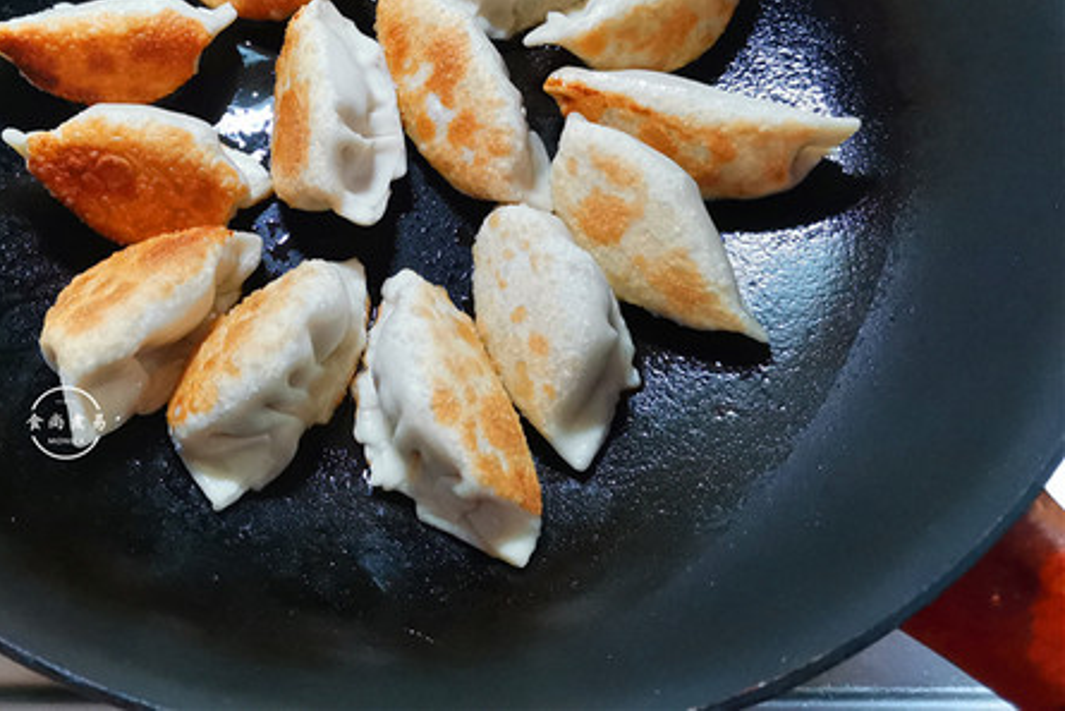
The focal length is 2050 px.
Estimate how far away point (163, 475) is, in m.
0.50
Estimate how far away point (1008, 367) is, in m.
0.49
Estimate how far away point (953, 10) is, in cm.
53.9
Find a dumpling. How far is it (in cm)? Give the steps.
Position in the image: (707, 128)
Edges: (546, 84), (819, 159)
Size in the image = sqrt((819 - 546)^2 + (159 - 84)^2) = 283 px
True size: about 7.2 cm
Distance = focal length * true size / size in the image = 2050 * 7.2 / 283 = 52.2 cm
